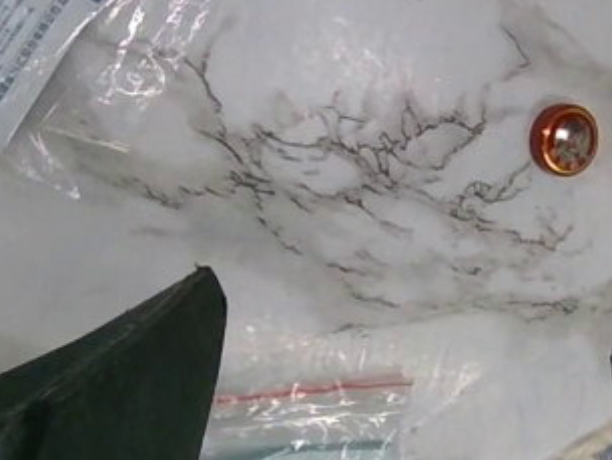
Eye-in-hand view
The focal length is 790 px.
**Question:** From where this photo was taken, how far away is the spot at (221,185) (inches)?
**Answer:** 9.6

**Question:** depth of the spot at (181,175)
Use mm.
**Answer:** 241

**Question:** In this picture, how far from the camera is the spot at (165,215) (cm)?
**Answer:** 24.2

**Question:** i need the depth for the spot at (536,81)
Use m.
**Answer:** 0.267

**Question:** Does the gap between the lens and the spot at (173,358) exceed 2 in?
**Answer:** yep

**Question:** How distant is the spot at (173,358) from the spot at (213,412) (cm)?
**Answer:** 13.5

